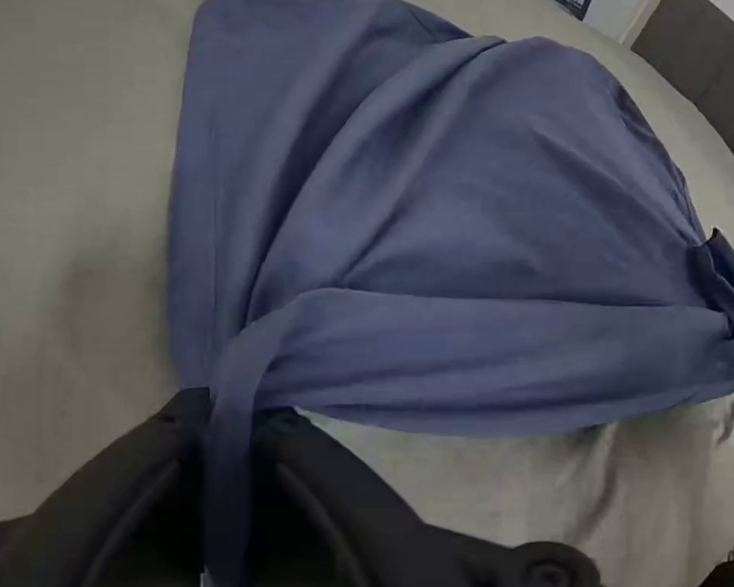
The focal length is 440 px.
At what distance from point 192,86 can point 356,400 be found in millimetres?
182

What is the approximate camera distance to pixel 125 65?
0.200 m

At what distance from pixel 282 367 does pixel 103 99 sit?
0.169 meters

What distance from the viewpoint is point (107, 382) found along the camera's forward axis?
0.131 meters

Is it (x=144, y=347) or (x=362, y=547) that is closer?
(x=362, y=547)

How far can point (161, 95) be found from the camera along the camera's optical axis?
0.660ft

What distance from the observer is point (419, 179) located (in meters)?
0.212

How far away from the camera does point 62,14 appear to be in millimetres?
199

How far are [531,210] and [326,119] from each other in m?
0.124

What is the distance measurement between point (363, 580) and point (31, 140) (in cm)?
21.5

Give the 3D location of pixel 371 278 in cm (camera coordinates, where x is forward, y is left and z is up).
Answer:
(18.4, -0.2, 0.6)

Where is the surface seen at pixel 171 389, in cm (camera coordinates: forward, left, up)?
(14.1, 6.6, -3.6)

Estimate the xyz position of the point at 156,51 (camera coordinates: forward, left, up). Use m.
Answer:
(0.216, 0.123, 0.149)

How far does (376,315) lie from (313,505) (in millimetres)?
96

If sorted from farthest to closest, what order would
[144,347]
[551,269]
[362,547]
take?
[551,269] > [144,347] > [362,547]

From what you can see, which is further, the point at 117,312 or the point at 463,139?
the point at 463,139

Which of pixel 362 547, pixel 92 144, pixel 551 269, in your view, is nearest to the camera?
pixel 362 547

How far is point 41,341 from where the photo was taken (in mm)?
124

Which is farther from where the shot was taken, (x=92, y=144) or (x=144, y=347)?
(x=92, y=144)

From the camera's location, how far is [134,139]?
180mm

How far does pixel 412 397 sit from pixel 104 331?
4.65 inches

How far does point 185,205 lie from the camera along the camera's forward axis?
0.172 metres

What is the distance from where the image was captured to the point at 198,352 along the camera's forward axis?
0.475 ft
